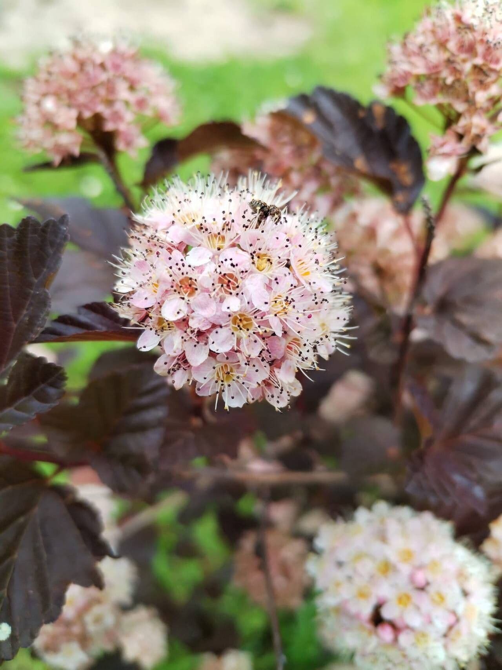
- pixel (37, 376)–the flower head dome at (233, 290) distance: 4.5cm
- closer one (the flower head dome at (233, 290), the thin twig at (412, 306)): The flower head dome
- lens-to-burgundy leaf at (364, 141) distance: 23.0cm
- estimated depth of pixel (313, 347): 18.5cm
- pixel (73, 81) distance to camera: 23.2cm
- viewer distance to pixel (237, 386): 18.1cm
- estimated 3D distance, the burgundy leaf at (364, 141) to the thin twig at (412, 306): 4.3cm
